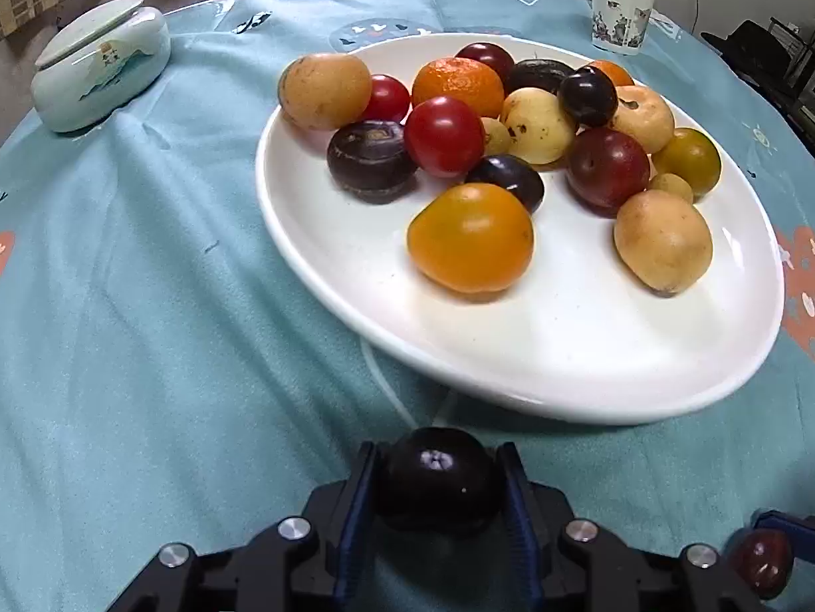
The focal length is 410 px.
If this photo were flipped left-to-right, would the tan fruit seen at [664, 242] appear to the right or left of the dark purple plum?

left

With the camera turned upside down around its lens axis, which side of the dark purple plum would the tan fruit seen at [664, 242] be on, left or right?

left

